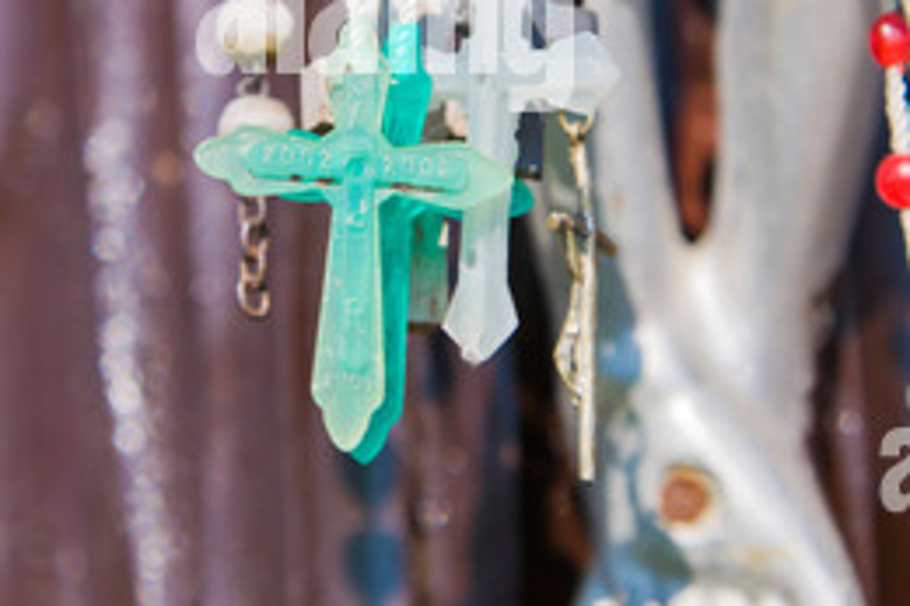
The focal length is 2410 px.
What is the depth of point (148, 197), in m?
0.30
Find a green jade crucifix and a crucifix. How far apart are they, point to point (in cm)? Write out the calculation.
Green jade crucifix: at (355, 218), depth ~ 23.1 cm
Crucifix: at (495, 124), depth ~ 23.5 cm
Gap in the image plane ~ 1.6 cm
Depth gap = 23.5 - 23.1 = 0.4 cm
Straight-line distance = sqrt(gap in the image plane**2 + depth gap**2) = sqrt(1.6**2 + 0.4**2) = 1.6 cm
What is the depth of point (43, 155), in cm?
30.6
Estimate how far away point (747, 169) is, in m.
0.29
